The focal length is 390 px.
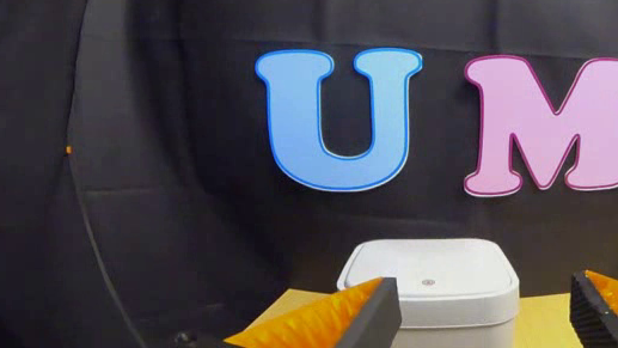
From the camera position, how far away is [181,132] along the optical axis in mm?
857

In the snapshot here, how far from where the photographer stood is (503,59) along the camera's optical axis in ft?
1.986

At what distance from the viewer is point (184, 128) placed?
2.804 ft

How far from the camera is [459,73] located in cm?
64.9

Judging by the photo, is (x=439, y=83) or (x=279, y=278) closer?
(x=439, y=83)

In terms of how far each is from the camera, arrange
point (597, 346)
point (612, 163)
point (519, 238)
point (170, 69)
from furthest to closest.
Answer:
point (170, 69), point (519, 238), point (612, 163), point (597, 346)

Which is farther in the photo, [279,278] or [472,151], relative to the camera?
[279,278]

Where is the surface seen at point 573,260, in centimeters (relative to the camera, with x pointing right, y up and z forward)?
(55.7, -25.2, 69.6)

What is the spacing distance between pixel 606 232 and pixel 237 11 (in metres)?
0.973

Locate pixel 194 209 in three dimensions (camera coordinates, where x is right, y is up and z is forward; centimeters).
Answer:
(-29.2, -10.7, 91.8)

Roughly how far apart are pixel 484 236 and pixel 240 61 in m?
0.650

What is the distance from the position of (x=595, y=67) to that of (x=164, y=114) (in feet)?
3.074

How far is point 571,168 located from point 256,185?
66.8 cm

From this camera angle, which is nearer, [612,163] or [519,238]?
[612,163]

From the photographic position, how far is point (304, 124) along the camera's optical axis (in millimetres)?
763

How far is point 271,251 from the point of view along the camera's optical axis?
0.907 metres

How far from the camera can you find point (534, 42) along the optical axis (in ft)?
1.913

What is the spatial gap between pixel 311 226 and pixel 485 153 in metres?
0.415

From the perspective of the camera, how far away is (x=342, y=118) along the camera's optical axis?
0.740 meters

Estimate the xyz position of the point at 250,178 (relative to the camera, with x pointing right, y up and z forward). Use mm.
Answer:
(-132, -16, 849)

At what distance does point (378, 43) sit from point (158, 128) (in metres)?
0.547

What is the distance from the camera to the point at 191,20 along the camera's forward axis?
77.8 cm

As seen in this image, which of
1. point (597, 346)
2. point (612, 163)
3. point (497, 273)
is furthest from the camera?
point (612, 163)
